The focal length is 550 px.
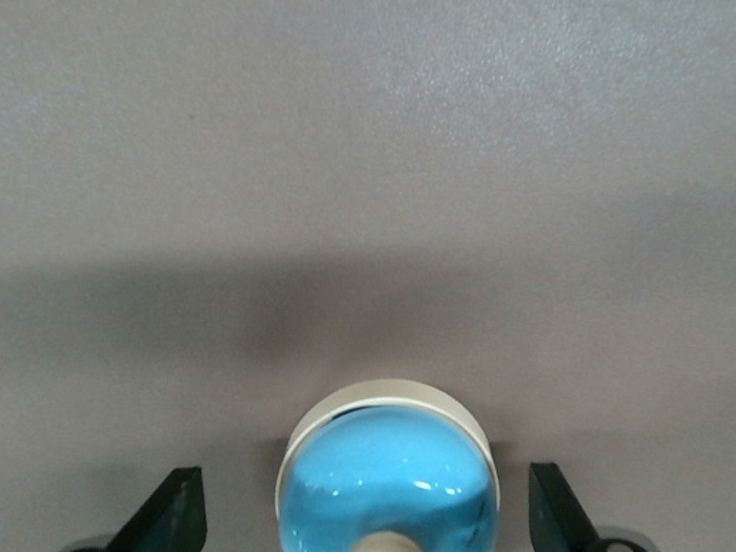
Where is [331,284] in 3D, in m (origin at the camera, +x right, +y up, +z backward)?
(-0.010, -0.002, -0.157)

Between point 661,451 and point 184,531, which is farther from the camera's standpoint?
point 661,451

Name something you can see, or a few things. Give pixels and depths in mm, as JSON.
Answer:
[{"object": "bell", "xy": [387, 502], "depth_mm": 129}]

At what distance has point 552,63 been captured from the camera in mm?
143

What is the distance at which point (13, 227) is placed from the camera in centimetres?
15.9

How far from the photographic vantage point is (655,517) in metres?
0.165

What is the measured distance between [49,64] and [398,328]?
0.385ft

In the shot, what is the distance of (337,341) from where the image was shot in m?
0.160

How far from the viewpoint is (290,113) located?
14.9 cm

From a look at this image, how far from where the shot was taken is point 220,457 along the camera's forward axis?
6.62 inches

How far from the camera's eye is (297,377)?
16.3 cm

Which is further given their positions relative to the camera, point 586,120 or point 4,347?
point 4,347

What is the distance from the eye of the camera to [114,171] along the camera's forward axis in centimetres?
15.4

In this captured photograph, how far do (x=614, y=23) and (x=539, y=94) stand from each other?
26 millimetres

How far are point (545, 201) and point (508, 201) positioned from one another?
10 millimetres

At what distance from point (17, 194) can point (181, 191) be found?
45 millimetres

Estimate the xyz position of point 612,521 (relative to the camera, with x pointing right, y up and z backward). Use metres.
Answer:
(0.076, -0.076, -0.166)
